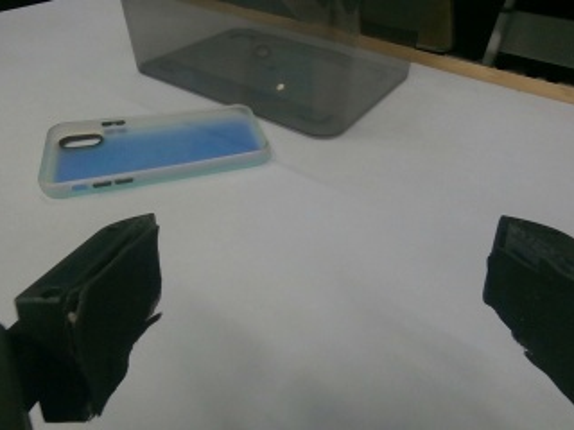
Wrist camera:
Prompt: what depth is the surface at (78, 373) at
Round it. Spell it out.
Response: six centimetres

Prompt: Tell me how much more distant the surface at (133, 72) is than the surface at (314, 194). Round it. Spell it out.
Response: thirteen centimetres

Prompt: Tell me how far into the scene the surface at (72, 212) sits, measured from the camera. Round it. Spell it out.
Response: twenty-three centimetres

Prompt: Which is nearer to the camera, would you say: the surface at (205, 298) or the surface at (171, 103)?
Response: the surface at (205, 298)

